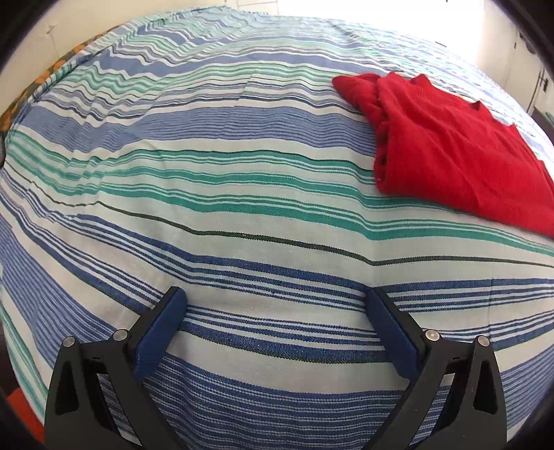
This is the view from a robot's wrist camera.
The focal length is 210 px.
The spot at <187, 356> — depth?
[A] 122 millimetres [B] 69 millimetres
=> B
What depth would a depth sensor at the camera report for the spot at <235, 180>?
[A] 37 millimetres [B] 67 millimetres [C] 121 millimetres [D] 221 millimetres
=> C
Give the depth of the bed at pixel <214, 214> relative to the camera.
[A] 31 millimetres [B] 58 millimetres [C] 109 millimetres [D] 17 millimetres
=> C
Depth check: which is nearer the camera, the spot at <271, 350> or the spot at <387, 177>?
[A] the spot at <387, 177> [B] the spot at <271, 350>
=> B
Along the viewing direction, how far away is the spot at <291, 246>?
[A] 96 millimetres [B] 53 millimetres [C] 16 millimetres [D] 29 millimetres
=> A
What's the depth to the spot at <198, 53>?
[A] 311 millimetres [B] 189 millimetres
=> A
Tell me the distance between the camera and the spot at <365, 374>.
[A] 32 millimetres [B] 63 millimetres
=> B
